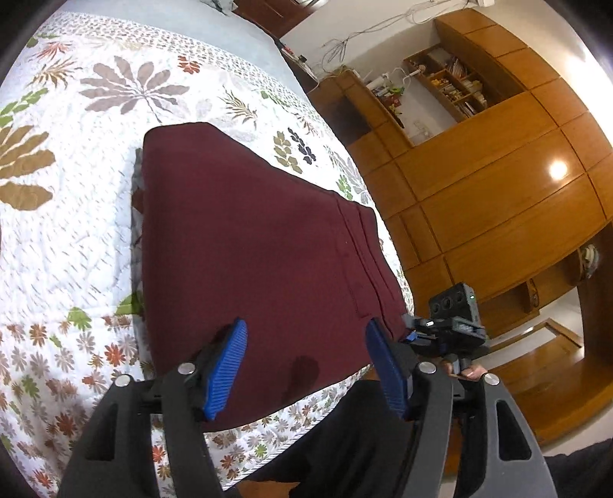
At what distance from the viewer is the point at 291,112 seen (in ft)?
1.669

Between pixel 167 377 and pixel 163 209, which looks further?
pixel 163 209

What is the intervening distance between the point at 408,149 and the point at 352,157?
464mm

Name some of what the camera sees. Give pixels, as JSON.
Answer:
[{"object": "maroon pants", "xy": [253, 249]}, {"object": "floral bedspread", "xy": [77, 215]}]

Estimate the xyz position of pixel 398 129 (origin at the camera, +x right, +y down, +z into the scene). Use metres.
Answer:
(0.710, -0.998, 1.483)

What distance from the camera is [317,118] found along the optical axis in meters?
0.645

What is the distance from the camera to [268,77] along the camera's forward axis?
1.700 feet

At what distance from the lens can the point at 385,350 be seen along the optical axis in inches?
3.61

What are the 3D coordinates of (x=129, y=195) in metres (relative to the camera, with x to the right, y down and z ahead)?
(-0.138, -0.051, 0.139)

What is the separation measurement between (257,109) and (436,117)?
224.0cm

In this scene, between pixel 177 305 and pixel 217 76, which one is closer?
pixel 177 305

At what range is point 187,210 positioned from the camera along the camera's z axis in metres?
0.134

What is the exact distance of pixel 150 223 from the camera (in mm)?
120

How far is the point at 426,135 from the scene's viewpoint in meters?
1.808

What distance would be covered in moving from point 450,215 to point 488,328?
31.92 inches

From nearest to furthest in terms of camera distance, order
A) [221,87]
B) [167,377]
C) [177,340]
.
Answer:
[167,377], [177,340], [221,87]

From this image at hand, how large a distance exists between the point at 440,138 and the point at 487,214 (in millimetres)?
634

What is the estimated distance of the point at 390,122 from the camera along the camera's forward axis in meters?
1.519
